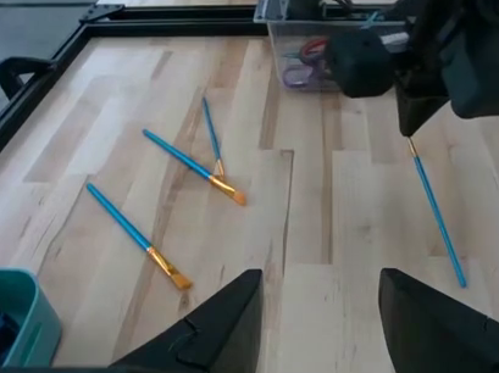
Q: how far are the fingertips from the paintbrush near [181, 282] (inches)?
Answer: 10.5 in
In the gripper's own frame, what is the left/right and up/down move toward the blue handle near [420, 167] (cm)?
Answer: right 13.7 cm / down 4.4 cm
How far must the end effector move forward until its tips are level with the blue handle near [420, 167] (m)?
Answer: 0.332 m
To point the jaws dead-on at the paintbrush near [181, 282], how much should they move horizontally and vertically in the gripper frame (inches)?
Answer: left 4.1 in / down 4.8 in
